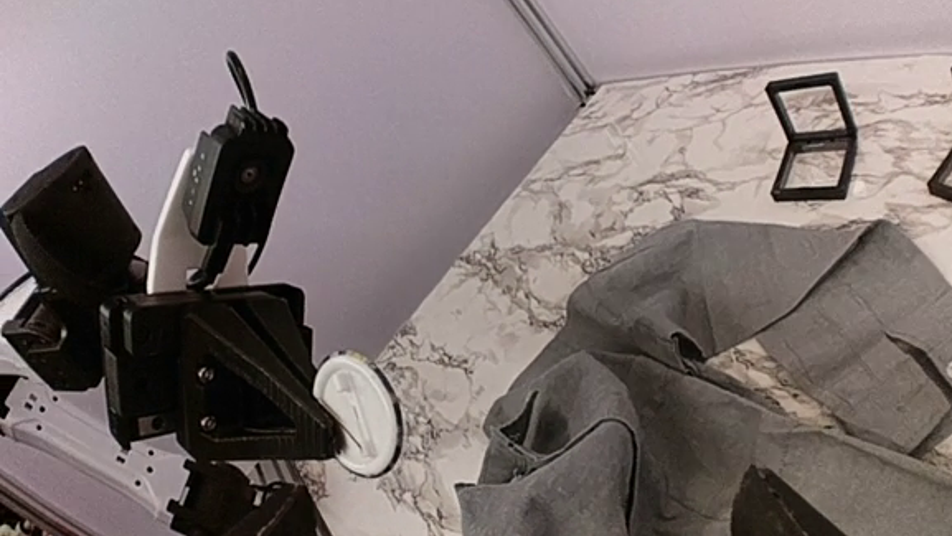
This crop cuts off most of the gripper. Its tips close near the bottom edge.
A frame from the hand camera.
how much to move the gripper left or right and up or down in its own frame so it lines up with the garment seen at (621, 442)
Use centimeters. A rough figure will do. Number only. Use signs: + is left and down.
[-5, 13]
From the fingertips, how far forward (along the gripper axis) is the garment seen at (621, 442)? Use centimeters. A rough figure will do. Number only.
14
